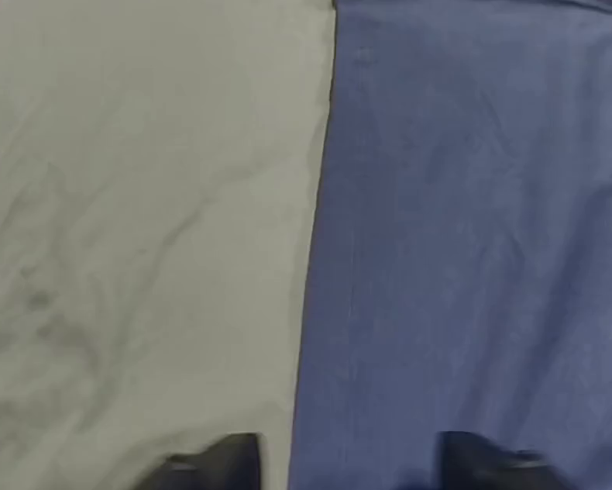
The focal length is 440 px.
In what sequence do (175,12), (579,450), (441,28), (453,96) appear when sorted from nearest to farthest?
(579,450)
(453,96)
(441,28)
(175,12)

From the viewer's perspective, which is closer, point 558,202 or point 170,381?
point 170,381

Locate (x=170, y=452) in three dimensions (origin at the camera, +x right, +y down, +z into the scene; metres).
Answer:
(-0.044, 0.065, 0.126)

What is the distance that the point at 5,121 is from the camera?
0.28 metres

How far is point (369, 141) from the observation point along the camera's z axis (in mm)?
214

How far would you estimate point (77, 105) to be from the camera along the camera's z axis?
277 mm

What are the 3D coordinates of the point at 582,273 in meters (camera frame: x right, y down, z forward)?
(0.109, 0.011, 0.152)

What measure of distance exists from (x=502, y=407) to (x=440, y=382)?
0.02 m

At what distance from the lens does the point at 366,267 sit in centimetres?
16.5

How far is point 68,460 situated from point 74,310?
61 millimetres

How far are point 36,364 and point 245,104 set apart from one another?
0.18 m

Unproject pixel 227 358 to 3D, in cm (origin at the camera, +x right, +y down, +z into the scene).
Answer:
(-2.7, 3.9, 14.7)

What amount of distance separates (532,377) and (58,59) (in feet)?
1.41

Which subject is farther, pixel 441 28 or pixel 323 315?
pixel 441 28

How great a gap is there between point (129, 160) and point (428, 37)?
0.724 feet

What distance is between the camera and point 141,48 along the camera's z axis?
12.93 inches

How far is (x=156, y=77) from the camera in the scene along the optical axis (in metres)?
0.29

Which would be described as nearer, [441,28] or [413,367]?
[413,367]

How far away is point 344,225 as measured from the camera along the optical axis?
18.0 centimetres

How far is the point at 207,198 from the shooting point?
7.87 inches

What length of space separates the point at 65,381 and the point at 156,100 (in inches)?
7.38

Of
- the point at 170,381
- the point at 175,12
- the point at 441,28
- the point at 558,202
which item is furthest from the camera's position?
the point at 175,12

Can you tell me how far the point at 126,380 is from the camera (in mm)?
144
